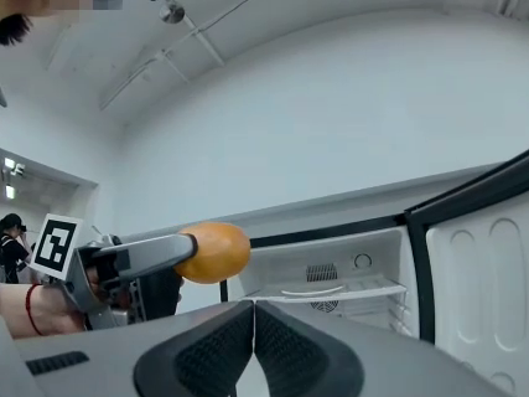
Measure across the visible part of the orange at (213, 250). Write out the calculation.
Real span ≈ 6.4 cm
Opposite edges: (213, 222), (213, 283)
Span in the image = 283 − 222 = 61 px
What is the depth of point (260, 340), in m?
0.096
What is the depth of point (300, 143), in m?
1.105
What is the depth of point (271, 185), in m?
1.135
